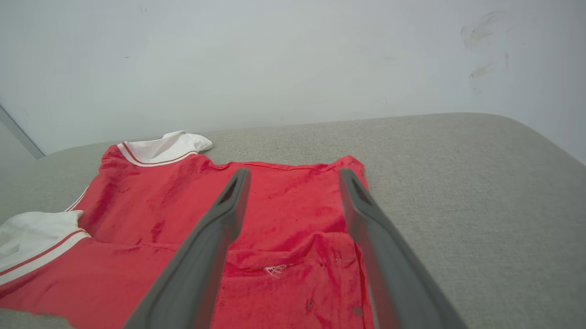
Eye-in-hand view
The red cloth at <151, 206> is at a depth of 274 mm.
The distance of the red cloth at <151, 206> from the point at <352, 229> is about 273 mm.
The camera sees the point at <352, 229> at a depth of 87 mm.
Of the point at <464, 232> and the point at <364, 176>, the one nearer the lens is the point at <464, 232>.
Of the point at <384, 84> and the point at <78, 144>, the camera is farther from the point at <78, 144>.
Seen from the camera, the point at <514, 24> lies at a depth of 426 mm.
